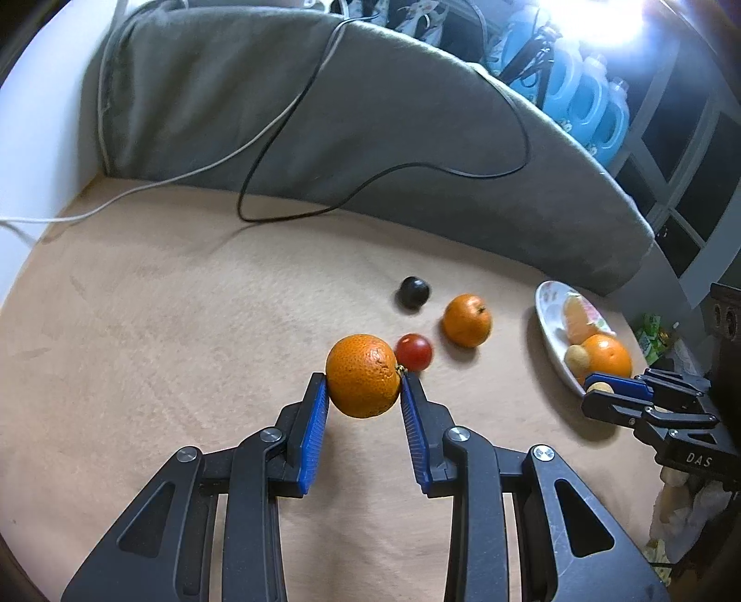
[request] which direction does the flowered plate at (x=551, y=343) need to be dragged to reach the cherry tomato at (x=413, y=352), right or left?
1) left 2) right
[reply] 1) left
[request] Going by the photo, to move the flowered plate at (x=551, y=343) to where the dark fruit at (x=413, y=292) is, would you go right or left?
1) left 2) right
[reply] 1) left
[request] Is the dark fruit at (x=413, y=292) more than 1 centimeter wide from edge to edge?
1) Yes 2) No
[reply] 1) Yes
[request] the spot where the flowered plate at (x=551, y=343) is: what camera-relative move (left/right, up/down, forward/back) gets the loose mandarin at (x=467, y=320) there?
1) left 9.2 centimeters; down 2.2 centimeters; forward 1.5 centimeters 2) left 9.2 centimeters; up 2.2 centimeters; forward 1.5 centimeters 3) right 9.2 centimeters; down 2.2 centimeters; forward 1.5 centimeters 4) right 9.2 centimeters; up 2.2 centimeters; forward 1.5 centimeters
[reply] 3) right 9.2 centimeters; down 2.2 centimeters; forward 1.5 centimeters
